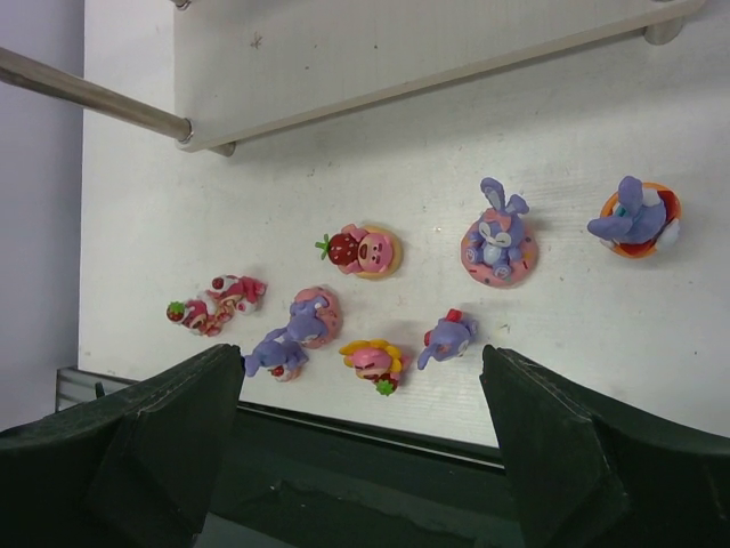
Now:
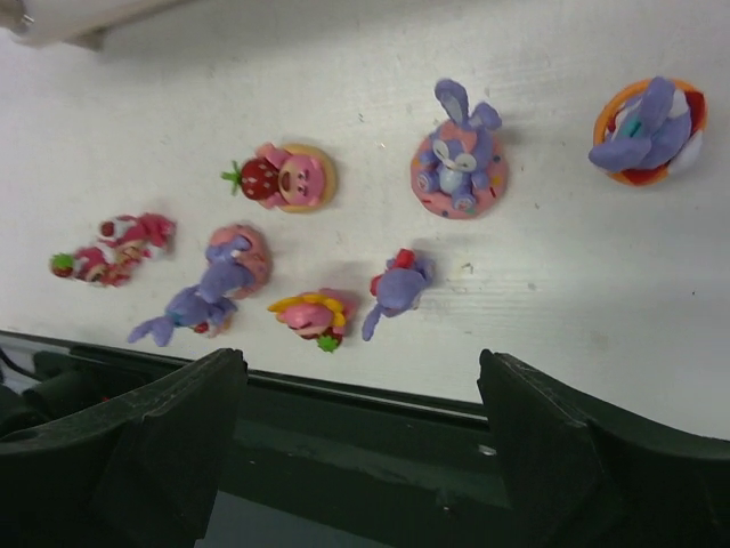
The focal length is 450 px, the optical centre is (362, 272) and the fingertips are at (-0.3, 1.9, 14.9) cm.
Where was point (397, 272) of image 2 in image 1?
[447, 324]
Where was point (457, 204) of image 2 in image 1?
[497, 272]
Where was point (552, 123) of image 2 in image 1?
[572, 216]
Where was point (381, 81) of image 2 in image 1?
[441, 183]
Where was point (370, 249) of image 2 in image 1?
[425, 311]
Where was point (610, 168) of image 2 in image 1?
[605, 238]
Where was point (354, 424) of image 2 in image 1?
[402, 469]
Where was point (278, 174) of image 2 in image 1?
[358, 245]
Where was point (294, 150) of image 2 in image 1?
[371, 230]
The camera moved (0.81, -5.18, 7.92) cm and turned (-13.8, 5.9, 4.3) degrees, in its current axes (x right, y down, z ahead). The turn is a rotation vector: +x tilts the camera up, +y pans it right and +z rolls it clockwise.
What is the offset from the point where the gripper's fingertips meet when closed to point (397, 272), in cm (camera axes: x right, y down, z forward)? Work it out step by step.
In image 1: (447, 324)
Lens distortion: small
With the camera's turn undone = (447, 324) rotated by (13.8, -5.9, -4.3) degrees = (399, 210)
Shift in y = 210 - 272 = -62 px
Pixels from centre = 210 - 272 = -62 px
Depth = (focal length × move down - pixels from centre × move ahead) / shift = (450 × (-5.18) - (-62) × 7.92) / (-62) = (-2331 - (-491.04)) / (-62) = -1839.96 / (-62) = 29.7 cm
Right of the camera = (x - centre x) × depth / focal length = (397 - 362) × 29.7 / 450 = 2.3 cm
Down from the camera = (y - centre y) × depth / focal length = (272 - 272) × 29.7 / 450 = 0.0 cm
From the fingertips = (right, down, depth) - fingertips = (2.3, 0.0, 29.7) - (-0.3, 1.9, 14.9) = (2.6, -1.9, 14.8) cm
Would the fingertips close on that exact spot? no
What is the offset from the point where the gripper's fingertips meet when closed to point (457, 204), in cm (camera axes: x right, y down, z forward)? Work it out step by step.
In image 1: (497, 272)
Lens distortion: small
With the camera's turn undone = (497, 272) rotated by (13.8, -5.9, -4.3) degrees = (447, 154)
Shift in y = 154 - 204 = -50 px
Pixels from centre = 154 - 272 = -118 px
Depth = (focal length × move down - pixels from centre × move ahead) / shift = (450 × (-5.18) - (-118) × 7.92) / (-50) = (-2331 - (-934.56)) / (-50) = -1396.44 / (-50) = 27.9 cm
Right of the camera = (x - centre x) × depth / focal length = (457 - 362) × 27.9 / 450 = 5.9 cm
Down from the camera = (y - centre y) × depth / focal length = (204 - 272) × 27.9 / 450 = -4.2 cm
From the fingertips = (right, down, depth) - fingertips = (5.9, -4.2, 27.9) - (-0.3, 1.9, 14.9) = (6.2, -6.1, 13.0) cm
Would the fingertips close on that exact spot? no
